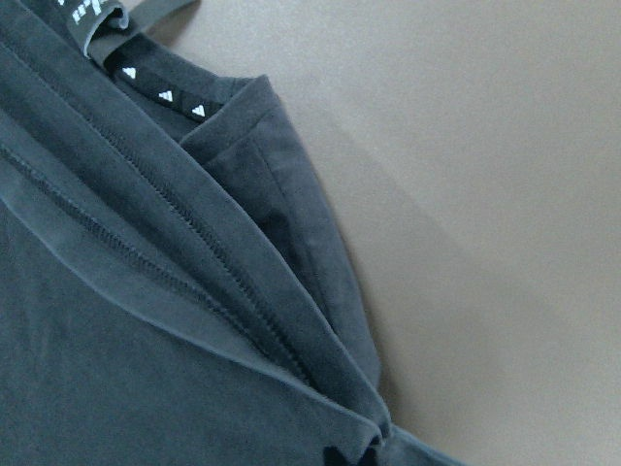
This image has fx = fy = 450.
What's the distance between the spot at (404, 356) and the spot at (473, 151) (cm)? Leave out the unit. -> 9.3
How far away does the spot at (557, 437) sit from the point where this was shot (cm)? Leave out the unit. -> 18.5
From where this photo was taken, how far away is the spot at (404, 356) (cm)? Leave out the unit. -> 19.5
